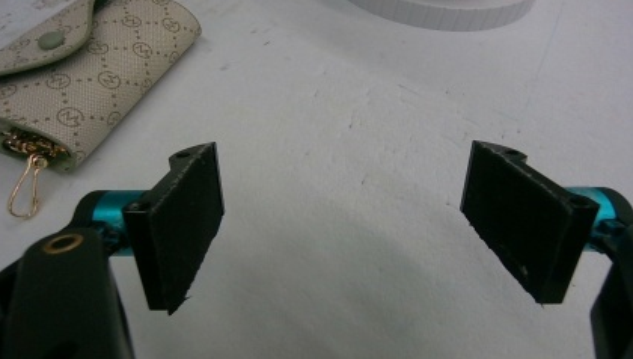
What is the direct line distance between the point at [58, 91] and the point at [183, 246], in inches? Answer: 4.1
Measure the straight-line distance from the point at [112, 186] to the point at [180, 58]. Use inches. Answer: 3.3
Let me know whether the point at [205, 118] is farther from the camera than 5 inches. Answer: Yes
Seen from the camera, which is farther off, the point at [58, 91] or the point at [183, 246]? Answer: point at [58, 91]
Depth estimate for the point at [112, 177], please. Use inches. Answer: 5.5
Can you tell me whether the point at [112, 186] or the point at [180, 58] is closer to the camera? Answer: point at [112, 186]
What distance is the point at [461, 233] from the camera at, in inches? Answer: 5.2
Give an estimate of the distance between the point at [112, 177] and the point at [205, 118]. Use inches. Answer: 1.9
